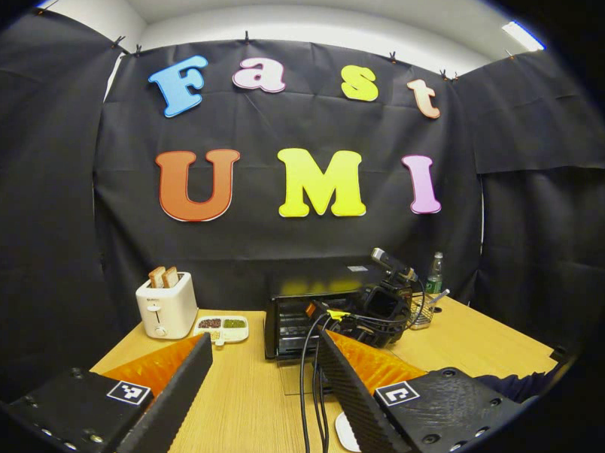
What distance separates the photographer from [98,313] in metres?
0.624

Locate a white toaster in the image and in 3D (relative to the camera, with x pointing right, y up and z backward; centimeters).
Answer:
(165, 307), at (-33.6, -23.3, -49.7)

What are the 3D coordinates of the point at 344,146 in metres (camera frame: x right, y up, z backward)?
(0.187, 0.390, -0.970)

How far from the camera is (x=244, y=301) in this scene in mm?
863

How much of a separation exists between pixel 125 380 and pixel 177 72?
119.4cm

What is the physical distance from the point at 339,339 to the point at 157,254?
0.864 metres

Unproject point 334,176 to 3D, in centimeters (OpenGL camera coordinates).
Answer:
(13.4, 23.0, -96.2)

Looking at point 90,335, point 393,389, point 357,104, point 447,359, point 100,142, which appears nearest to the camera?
point 393,389

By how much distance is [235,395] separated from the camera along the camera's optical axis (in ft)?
1.114

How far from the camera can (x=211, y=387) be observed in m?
0.353

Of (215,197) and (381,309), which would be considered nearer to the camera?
(381,309)

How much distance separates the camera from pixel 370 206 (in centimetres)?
98.6

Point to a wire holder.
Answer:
(422, 312)

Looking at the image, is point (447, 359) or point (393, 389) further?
point (447, 359)

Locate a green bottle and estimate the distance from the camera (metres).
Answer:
[433,276], 0.796 metres

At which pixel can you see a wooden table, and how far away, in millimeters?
[250,408], 307 millimeters

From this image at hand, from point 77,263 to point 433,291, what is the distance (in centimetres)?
132.6

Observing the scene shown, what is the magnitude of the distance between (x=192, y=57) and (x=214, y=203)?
82.0 cm

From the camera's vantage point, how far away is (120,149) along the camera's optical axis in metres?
0.713

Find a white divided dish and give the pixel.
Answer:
[221, 327]

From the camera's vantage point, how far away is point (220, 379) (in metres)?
0.386

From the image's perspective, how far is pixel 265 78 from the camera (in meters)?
0.861
